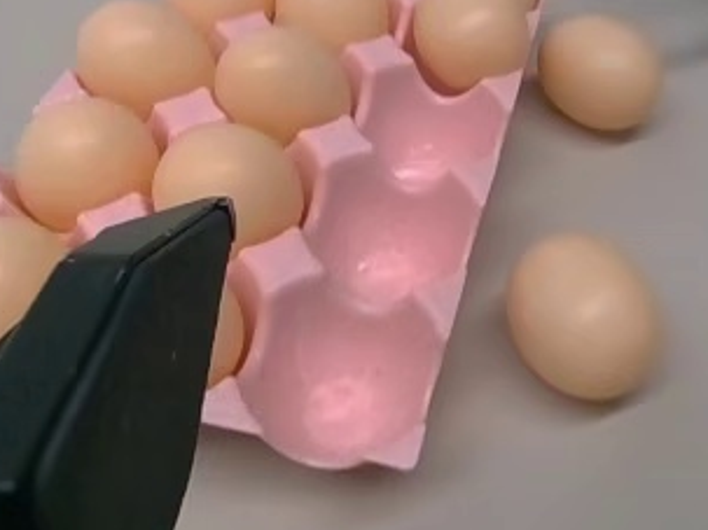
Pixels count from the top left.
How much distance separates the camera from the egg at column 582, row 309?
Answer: Looking through the camera, the egg at column 582, row 309 is about 9.0 in away.
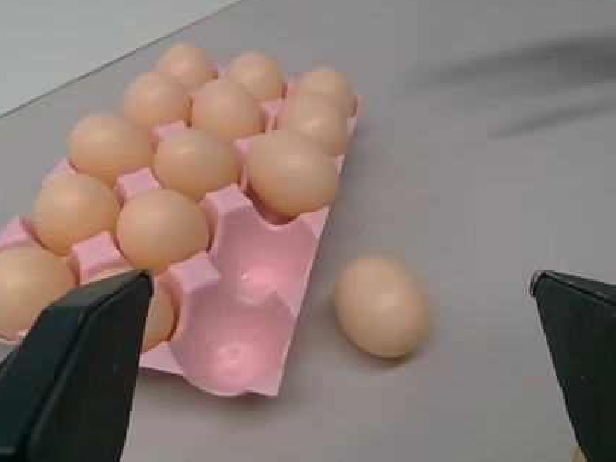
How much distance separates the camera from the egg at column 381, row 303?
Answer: Looking through the camera, the egg at column 381, row 303 is about 9.1 in away.
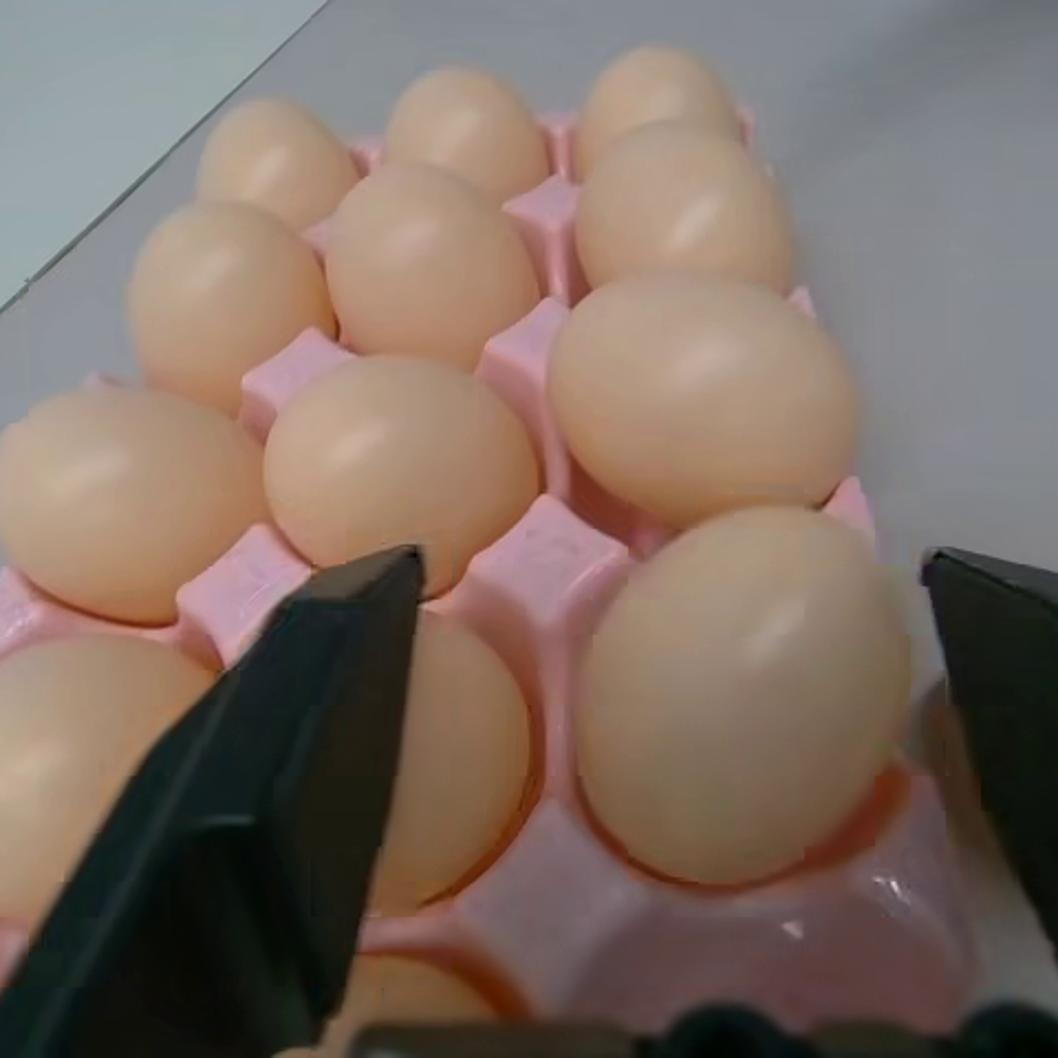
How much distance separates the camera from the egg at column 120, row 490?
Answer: Looking through the camera, the egg at column 120, row 490 is about 4.9 in away.
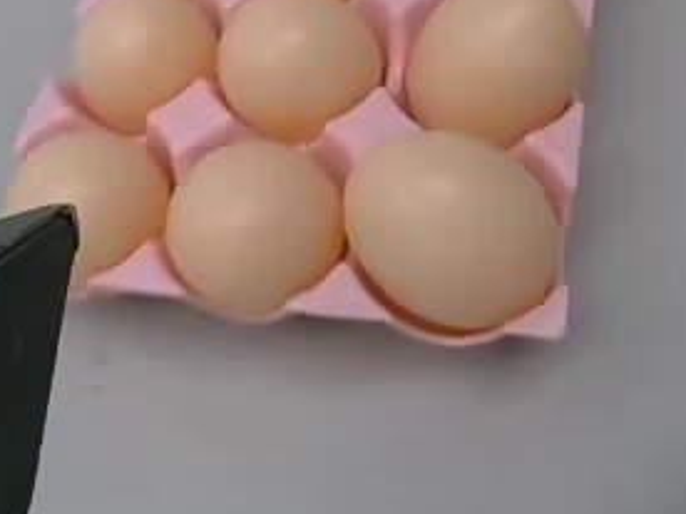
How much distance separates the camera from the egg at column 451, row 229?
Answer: Looking through the camera, the egg at column 451, row 229 is about 7.5 in away.
